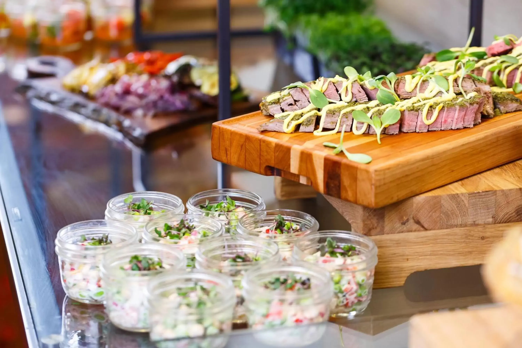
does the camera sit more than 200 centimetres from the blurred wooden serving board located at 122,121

No.

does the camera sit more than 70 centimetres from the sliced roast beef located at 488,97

Yes.

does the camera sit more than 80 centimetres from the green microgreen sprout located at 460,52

Yes.

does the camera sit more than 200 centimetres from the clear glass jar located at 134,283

No.

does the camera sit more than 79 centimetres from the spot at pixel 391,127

Yes.

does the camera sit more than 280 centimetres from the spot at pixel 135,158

No.

